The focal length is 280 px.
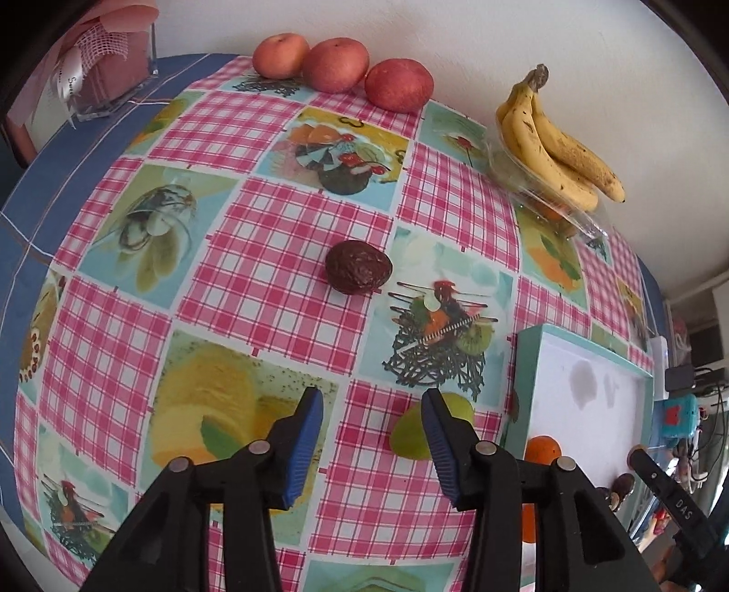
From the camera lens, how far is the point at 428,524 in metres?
0.159

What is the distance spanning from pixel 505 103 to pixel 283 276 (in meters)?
0.305

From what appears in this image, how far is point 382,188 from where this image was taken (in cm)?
21.7

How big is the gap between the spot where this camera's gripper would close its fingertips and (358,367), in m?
0.048

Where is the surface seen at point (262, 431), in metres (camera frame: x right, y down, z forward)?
(-0.065, 0.067, 0.151)

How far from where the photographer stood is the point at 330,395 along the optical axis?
0.553 ft

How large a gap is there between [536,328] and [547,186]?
0.476ft

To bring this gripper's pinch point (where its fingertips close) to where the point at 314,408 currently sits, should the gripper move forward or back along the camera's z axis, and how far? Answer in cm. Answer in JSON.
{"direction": "back", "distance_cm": 3.1}

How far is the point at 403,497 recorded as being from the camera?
0.528 ft

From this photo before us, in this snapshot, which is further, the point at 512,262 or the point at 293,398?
the point at 512,262

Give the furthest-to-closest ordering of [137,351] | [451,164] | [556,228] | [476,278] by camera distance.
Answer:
[556,228]
[451,164]
[476,278]
[137,351]

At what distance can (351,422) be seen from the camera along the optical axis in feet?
0.549

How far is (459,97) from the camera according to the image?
0.933ft

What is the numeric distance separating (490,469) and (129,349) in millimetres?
210

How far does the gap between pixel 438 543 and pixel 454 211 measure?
27.7cm

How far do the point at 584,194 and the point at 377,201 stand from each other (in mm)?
242

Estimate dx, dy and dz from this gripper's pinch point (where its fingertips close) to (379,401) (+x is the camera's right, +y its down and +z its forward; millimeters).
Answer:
(7, 17, 45)

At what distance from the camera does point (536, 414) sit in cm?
20.1

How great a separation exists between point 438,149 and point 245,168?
0.204 metres

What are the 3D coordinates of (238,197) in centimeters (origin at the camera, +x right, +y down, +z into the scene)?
(-10.1, -9.5, 18.4)

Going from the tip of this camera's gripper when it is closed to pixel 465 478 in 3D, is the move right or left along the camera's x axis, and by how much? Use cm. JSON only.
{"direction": "right", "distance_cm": 2.7}

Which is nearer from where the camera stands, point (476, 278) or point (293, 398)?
point (293, 398)

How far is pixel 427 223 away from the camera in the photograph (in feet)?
0.713

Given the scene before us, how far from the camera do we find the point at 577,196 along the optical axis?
0.727 ft

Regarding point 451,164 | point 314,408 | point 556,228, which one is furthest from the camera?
point 556,228

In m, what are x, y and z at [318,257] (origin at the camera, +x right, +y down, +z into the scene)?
(-0.035, -0.043, 0.189)

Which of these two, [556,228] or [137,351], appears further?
[556,228]
